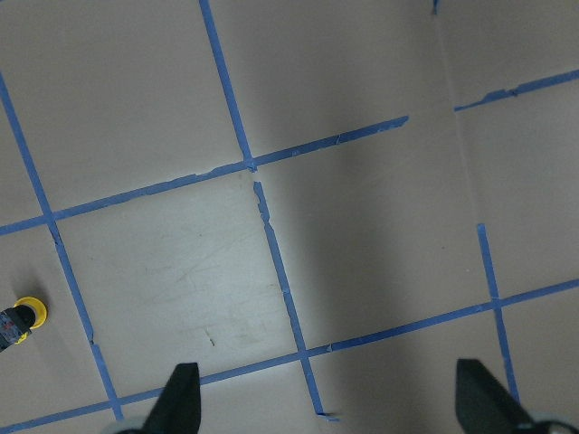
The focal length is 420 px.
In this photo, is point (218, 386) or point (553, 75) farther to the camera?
point (218, 386)

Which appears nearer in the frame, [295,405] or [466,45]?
[466,45]

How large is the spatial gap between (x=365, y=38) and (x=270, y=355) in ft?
1.235

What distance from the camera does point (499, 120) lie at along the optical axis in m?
0.466

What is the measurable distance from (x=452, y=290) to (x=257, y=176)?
10.41 inches

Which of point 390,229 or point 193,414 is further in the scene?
point 390,229

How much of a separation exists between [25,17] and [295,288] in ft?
1.338

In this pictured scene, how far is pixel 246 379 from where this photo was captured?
1.682 ft

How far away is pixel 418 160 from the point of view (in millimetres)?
472

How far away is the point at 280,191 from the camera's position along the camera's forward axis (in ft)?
1.559

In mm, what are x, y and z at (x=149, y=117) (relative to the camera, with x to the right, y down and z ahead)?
(-159, -108, 458)

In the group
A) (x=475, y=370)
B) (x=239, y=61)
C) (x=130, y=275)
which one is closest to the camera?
(x=475, y=370)

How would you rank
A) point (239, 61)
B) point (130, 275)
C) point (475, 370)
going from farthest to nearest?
point (130, 275)
point (239, 61)
point (475, 370)

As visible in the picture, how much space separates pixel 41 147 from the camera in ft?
1.510

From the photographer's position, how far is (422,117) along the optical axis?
0.464 m

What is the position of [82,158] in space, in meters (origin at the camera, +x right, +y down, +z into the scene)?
(-0.235, -0.064, 0.463)

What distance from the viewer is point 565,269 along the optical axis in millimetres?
497

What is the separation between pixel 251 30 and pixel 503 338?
0.459 m

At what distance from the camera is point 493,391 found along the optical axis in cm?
11.5

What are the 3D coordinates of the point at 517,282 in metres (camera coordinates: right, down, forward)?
(0.260, 0.077, 0.498)

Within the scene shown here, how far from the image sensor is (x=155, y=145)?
46.3cm

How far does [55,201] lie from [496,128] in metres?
0.496

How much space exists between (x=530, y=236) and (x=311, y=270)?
0.257 metres
